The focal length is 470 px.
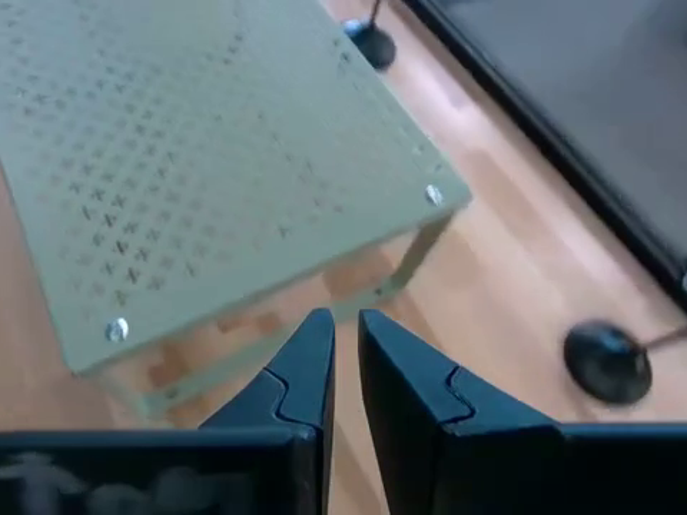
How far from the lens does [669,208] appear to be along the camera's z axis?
173.6cm

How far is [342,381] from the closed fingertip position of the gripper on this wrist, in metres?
0.241

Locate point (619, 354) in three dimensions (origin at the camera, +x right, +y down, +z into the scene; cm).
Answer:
(21.5, 7.6, 38.1)

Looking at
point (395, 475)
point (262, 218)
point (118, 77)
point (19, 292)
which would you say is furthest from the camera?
point (19, 292)

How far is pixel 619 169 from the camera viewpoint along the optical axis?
1780 millimetres

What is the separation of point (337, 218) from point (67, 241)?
12.8 centimetres

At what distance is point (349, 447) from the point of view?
1.047 ft

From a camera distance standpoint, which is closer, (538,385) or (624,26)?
(538,385)

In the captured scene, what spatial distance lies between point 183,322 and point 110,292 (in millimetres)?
35

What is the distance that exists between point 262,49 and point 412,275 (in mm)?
197

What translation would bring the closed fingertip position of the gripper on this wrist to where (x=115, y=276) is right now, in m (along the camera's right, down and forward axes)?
(-0.105, -0.009, 0.092)

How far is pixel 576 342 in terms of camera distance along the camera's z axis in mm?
388

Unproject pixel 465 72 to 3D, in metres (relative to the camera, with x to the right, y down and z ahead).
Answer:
(0.136, -0.207, 0.530)

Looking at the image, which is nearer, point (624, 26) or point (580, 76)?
point (580, 76)

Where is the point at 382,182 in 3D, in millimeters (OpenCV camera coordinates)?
(21, -41, 255)

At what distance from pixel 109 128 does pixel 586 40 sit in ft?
7.937

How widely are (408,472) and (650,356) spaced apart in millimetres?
412

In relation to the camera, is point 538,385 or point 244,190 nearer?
point 244,190

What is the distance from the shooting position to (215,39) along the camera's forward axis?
0.286 meters

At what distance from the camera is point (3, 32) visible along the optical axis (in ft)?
0.842

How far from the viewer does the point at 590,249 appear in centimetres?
44.4

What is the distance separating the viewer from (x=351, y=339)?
0.356m

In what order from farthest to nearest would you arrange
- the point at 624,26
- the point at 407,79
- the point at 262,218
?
the point at 624,26, the point at 407,79, the point at 262,218

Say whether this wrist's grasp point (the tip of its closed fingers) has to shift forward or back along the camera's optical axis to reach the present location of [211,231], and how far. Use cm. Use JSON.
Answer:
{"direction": "forward", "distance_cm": 11.2}

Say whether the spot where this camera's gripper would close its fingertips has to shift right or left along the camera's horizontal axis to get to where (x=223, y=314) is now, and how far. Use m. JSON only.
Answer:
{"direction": "left", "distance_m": 0.057}

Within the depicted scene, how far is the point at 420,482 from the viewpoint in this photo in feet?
0.226

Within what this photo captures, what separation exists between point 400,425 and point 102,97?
0.250 metres
